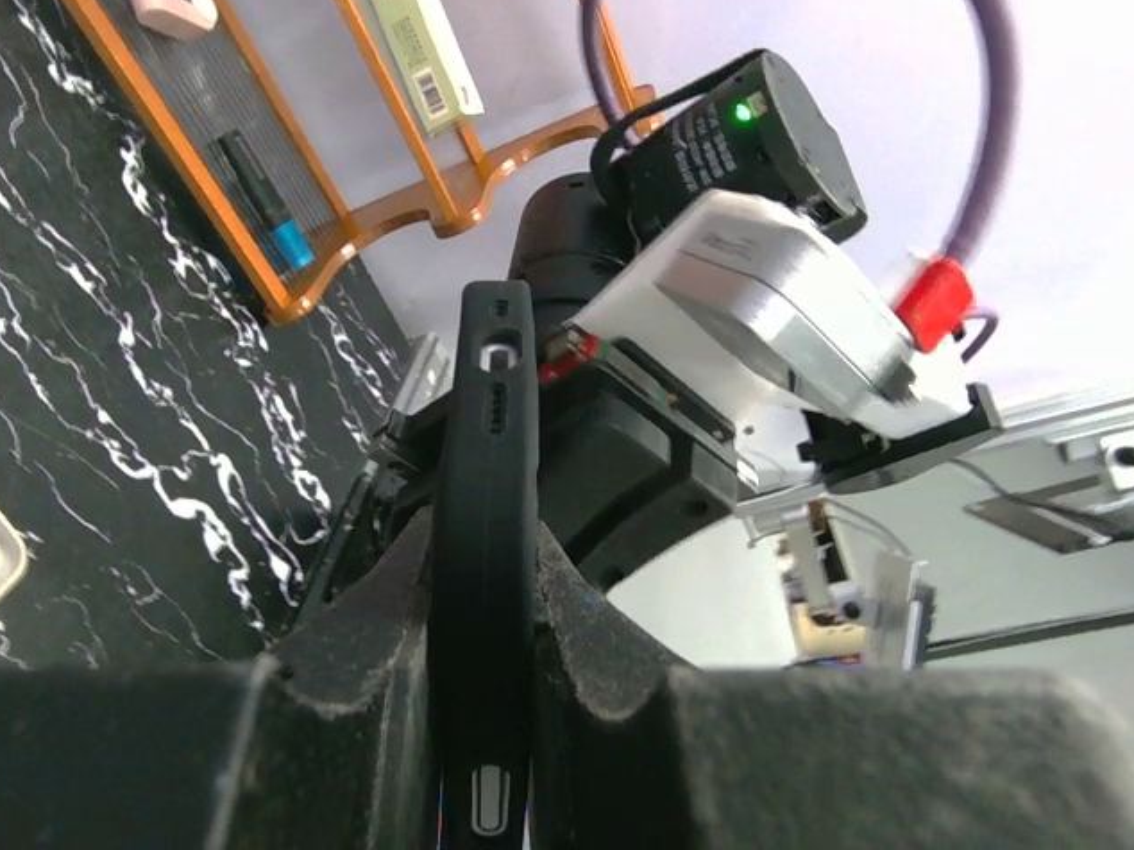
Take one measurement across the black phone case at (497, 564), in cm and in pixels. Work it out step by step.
True size ≈ 1.2 cm
Endpoints: (430, 564), (534, 565)
Apparent size = √((534 - 430)² + (565 - 564)²) = 104 px
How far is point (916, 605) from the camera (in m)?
0.765
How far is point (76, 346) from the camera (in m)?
0.406
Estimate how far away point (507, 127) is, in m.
0.710
